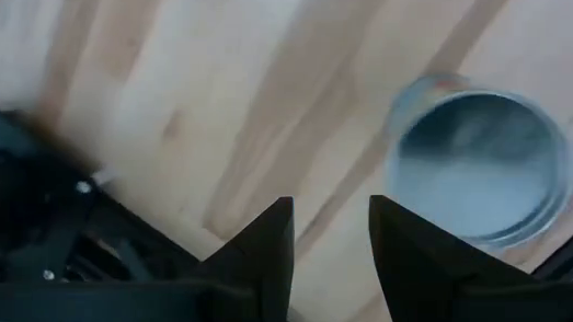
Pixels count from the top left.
- What's the distance to the spot at pixel [71, 198] from the camera position? Reply in plain English.
- The spot at pixel [71, 198] sits about 0.302 m away.
- Depth reading at the spot at pixel [519, 77]? Reply in plain English.
- 0.214 m, roughly.
- Determine whether the spot at pixel [69, 193] or the spot at pixel [408, 213] is closer to the camera. Reply in plain English.
- Looks like the spot at pixel [408, 213].
- Give the depth of the spot at pixel [7, 19] relative to the camera. Reply in plain English.
- The camera is 0.293 m from the spot at pixel [7, 19].
- Estimate the distance between the camera and the spot at pixel [325, 152]. Reply in plain English.
- That's 0.260 m.
- is the camera less than 0.11 m away from the spot at pixel [279, 141]
Answer yes or no.
- No
